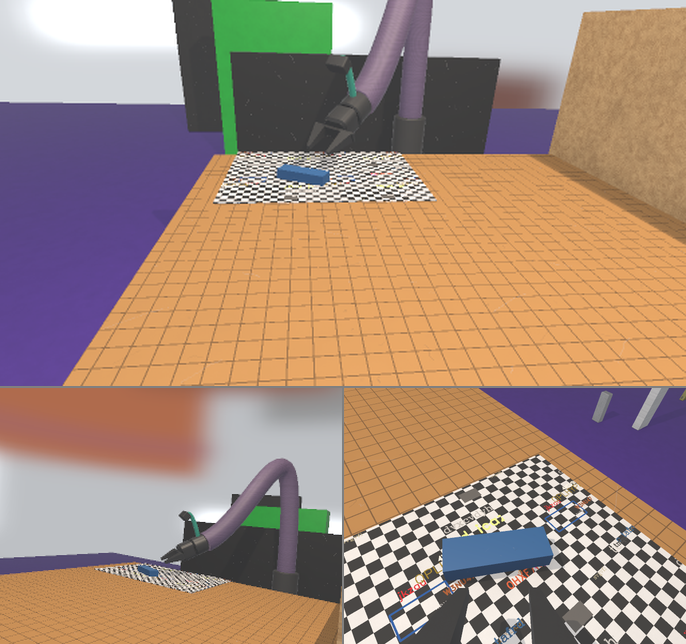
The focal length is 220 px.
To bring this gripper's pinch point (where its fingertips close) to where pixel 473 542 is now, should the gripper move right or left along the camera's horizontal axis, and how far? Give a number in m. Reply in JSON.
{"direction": "left", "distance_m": 0.025}

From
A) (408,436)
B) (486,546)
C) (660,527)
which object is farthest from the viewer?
(408,436)

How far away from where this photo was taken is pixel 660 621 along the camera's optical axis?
0.17m

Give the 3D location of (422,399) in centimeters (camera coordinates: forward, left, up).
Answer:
(37.5, 15.6, 19.8)

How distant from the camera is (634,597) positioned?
184 mm

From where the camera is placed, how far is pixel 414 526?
210 millimetres

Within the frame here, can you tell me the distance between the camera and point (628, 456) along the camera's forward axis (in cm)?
159.1

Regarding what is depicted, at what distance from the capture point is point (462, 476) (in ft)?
0.86

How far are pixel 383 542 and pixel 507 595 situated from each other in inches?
4.68

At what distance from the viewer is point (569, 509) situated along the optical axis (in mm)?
241

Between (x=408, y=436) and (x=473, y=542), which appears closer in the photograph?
(x=473, y=542)

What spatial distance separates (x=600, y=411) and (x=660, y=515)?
1846mm

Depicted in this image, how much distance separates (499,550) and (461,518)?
2.45 inches

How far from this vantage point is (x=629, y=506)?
0.25 metres

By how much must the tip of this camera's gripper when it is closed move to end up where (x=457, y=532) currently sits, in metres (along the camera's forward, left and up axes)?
(0.074, 0.045, 0.031)

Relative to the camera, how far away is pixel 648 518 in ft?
0.80

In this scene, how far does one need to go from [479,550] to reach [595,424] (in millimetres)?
1971

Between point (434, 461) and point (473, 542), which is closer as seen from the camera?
point (473, 542)

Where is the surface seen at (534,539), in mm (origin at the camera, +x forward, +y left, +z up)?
(190, -17, -20)

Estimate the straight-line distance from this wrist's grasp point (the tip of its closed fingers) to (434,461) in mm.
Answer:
201

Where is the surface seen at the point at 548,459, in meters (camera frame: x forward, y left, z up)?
(0.297, -0.045, 0.076)

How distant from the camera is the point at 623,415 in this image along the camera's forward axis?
1.99 m

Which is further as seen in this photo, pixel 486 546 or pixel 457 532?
pixel 457 532

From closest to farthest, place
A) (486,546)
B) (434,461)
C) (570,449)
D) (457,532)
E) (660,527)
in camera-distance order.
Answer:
(486,546)
(457,532)
(660,527)
(434,461)
(570,449)

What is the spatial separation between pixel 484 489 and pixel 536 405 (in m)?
1.99

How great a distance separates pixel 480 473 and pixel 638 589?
201 millimetres
